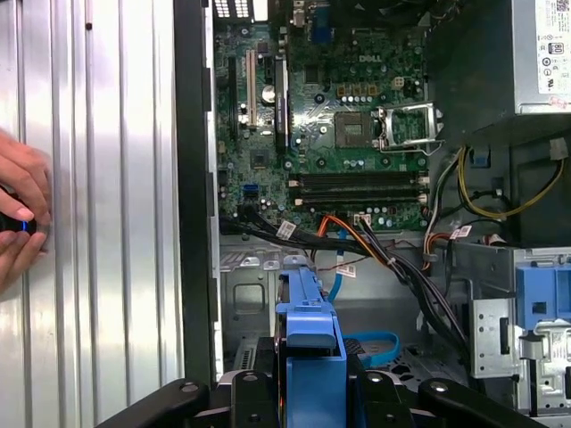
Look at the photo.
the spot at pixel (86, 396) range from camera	42.8 centimeters
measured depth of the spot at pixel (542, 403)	27.8 centimeters
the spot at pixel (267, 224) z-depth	35.3 centimeters
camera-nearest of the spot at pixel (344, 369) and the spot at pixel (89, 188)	the spot at pixel (344, 369)
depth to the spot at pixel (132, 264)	43.0 centimeters
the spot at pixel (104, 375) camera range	42.9 centimeters
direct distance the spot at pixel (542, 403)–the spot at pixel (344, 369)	25.7 centimeters
